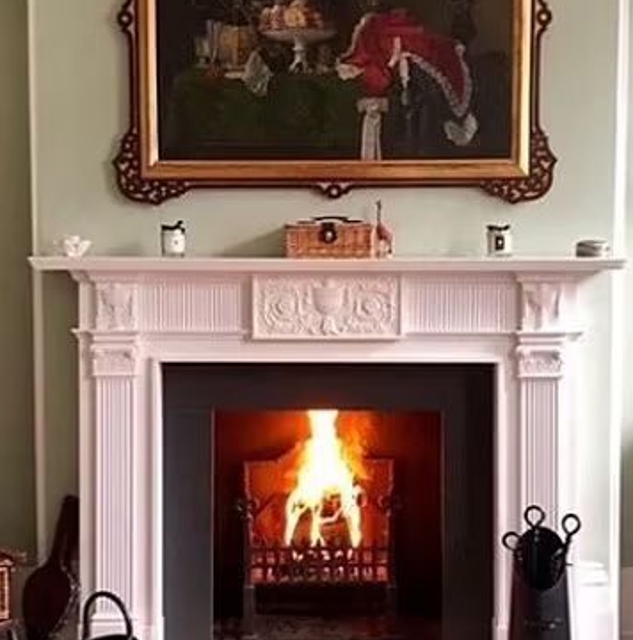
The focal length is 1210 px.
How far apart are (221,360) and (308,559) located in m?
0.95

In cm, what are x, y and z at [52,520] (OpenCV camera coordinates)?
(-98, 74, 445)

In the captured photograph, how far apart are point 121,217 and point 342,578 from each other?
5.36 ft

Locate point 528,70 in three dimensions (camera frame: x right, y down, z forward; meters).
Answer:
(0.76, -0.89, 4.33)

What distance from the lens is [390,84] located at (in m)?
4.37

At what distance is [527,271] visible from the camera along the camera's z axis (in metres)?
4.19

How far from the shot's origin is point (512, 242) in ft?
14.4

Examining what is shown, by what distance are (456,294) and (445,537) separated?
89cm

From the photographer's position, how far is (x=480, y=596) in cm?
434

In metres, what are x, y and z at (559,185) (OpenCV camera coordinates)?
(0.88, -0.49, 4.38)

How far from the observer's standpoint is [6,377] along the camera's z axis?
4.63 m

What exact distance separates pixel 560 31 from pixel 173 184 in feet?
4.92

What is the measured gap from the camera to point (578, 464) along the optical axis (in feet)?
14.4

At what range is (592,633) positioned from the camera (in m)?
4.38

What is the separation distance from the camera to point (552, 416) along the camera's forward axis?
168 inches

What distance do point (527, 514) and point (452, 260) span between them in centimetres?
93

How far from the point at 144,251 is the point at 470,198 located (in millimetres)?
1194

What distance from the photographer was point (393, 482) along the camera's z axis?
15.4 feet
